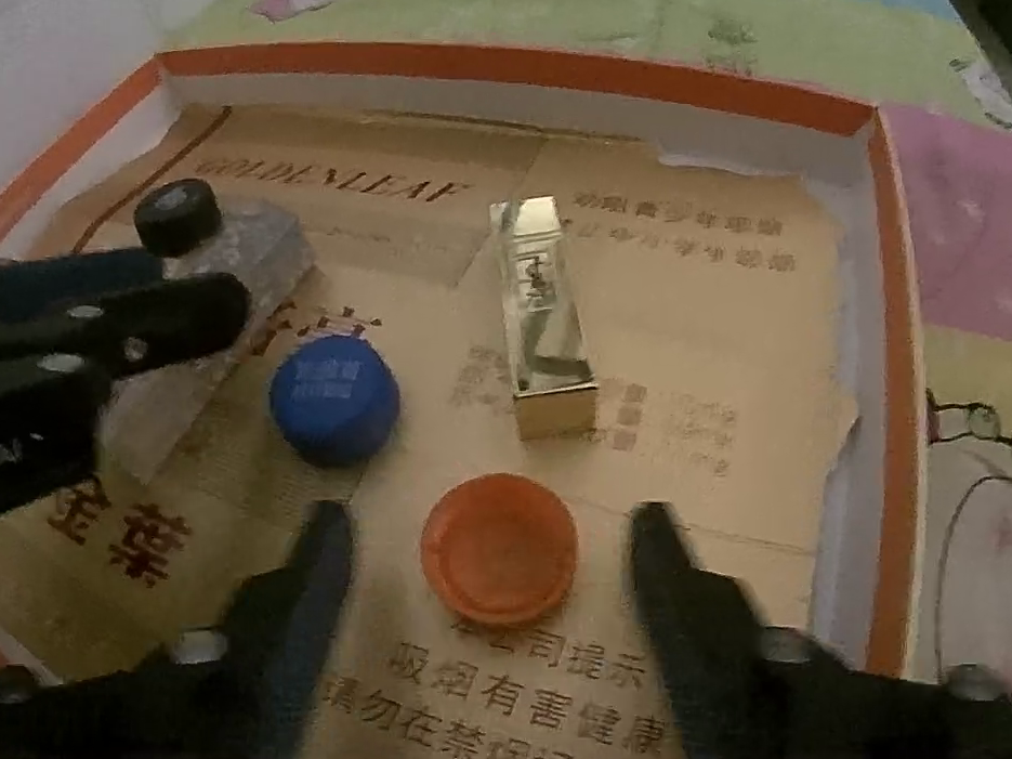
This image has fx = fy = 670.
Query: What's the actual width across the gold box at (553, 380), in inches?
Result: 0.6 in
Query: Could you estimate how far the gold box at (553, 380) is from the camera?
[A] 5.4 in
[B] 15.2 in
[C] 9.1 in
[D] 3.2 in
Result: [A] 5.4 in
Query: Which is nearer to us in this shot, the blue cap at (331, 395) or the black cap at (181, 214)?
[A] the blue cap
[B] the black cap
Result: [A] the blue cap
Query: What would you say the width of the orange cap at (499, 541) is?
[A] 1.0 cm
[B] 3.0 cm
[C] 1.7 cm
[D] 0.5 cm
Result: [B] 3.0 cm
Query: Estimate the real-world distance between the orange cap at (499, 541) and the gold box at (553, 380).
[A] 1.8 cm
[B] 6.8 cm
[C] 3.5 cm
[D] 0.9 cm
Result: [C] 3.5 cm
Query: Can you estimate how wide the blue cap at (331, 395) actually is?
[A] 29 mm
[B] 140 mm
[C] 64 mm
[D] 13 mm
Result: [A] 29 mm
